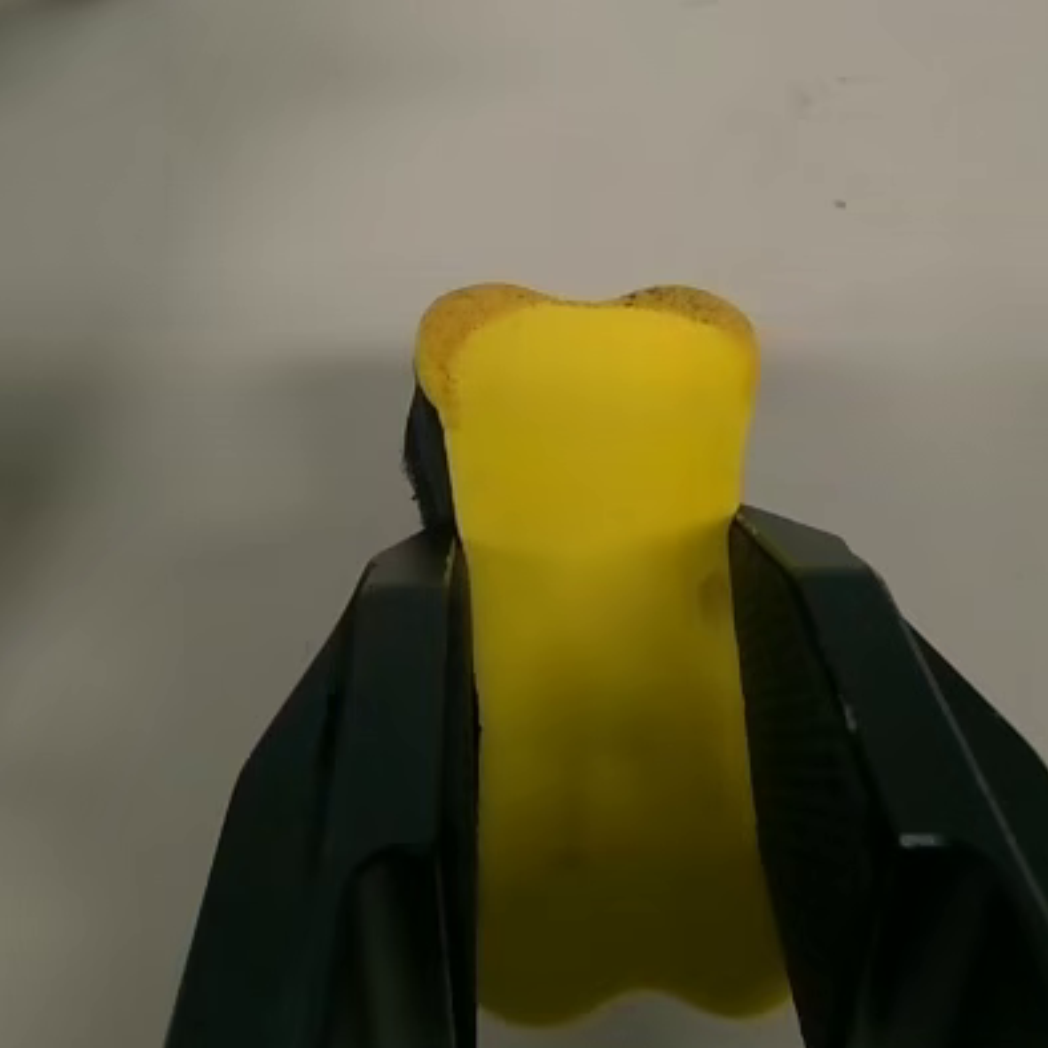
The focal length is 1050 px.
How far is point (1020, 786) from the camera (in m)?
0.064
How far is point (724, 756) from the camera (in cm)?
9.1
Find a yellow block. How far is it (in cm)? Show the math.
Pixel: (591, 418)
Edges: (585, 305), (616, 993)
Size in the image = sqrt((616 - 585)**2 + (993 - 305)**2) = 689 px
Real size ~ 5.9 cm
Distance from the camera = focal length * real size / size in the image = 1050 * 5.9 / 689 = 9.0 cm
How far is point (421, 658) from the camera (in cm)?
7.3
